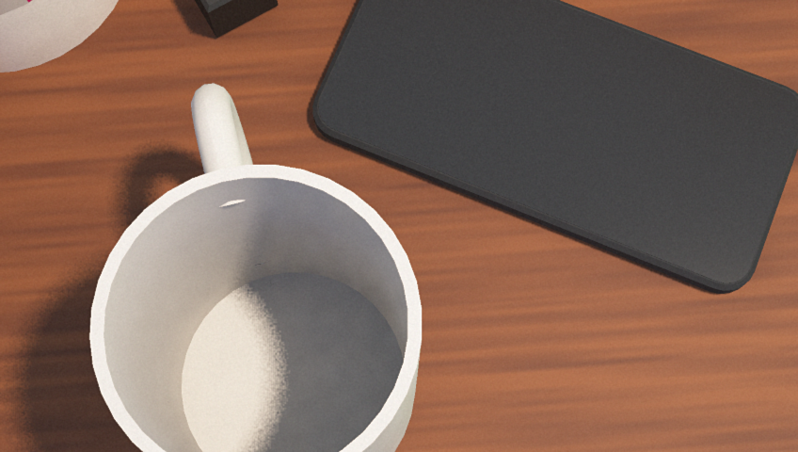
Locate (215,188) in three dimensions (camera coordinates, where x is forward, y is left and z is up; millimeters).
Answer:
(287, 42, 9)

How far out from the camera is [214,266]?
0.35 meters

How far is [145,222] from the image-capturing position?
11.09 inches

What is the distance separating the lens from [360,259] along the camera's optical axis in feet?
1.09

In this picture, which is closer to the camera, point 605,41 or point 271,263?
point 271,263

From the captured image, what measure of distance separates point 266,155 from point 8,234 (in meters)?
0.08

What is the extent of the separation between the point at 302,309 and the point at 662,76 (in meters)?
0.13

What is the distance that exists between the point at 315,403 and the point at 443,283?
0.05 metres

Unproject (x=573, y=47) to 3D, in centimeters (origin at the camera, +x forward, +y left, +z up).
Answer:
(39.8, -5.5, 5.7)

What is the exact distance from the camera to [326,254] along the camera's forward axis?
0.35 m

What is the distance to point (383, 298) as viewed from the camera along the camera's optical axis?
1.156ft

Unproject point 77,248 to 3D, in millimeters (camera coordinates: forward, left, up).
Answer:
(390, 100, -7)

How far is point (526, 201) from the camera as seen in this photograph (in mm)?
385

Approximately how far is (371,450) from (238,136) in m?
0.11

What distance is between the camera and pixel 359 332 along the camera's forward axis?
1.245 feet

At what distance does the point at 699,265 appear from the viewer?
0.38m

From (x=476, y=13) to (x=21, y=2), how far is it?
0.14 metres

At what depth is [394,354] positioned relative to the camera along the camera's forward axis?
0.38m

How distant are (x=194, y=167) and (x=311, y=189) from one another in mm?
119
